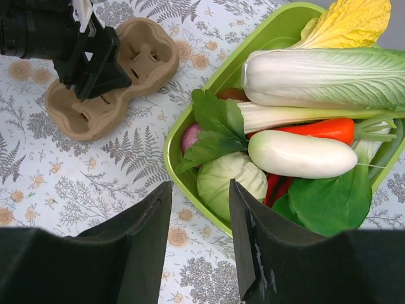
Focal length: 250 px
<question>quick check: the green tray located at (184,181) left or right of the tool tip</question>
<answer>Left.</answer>
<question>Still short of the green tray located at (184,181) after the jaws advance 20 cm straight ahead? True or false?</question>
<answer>False.</answer>
